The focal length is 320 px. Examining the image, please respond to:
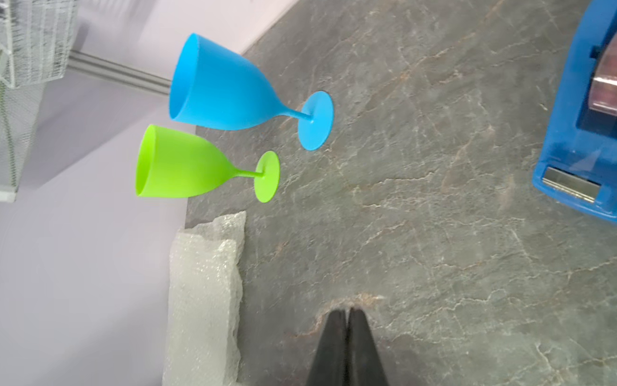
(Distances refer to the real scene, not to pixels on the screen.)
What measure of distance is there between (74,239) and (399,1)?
0.754 m

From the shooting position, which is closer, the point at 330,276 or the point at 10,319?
the point at 330,276

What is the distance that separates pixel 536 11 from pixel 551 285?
18.0 cm

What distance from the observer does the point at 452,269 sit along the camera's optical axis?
24.8cm

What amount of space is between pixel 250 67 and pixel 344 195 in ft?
0.542

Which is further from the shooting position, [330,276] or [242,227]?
[242,227]

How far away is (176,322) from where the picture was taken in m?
0.710

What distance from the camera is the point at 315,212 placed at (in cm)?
39.5

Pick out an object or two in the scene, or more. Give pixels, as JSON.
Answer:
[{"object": "lime green wine glass", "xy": [181, 164]}, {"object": "sky blue wine glass", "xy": [225, 87]}]

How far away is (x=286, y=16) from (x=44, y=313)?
2.248ft

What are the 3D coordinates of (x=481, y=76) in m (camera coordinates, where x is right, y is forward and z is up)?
(0.142, 0.236, 0.089)

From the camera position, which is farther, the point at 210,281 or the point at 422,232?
the point at 210,281

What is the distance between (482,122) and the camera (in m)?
0.234

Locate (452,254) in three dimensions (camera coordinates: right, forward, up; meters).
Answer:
(0.116, 0.248, -0.045)

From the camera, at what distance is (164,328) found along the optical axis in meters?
0.795

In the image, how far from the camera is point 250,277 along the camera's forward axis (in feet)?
1.671

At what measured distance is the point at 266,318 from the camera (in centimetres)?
46.0

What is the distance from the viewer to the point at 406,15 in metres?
0.305
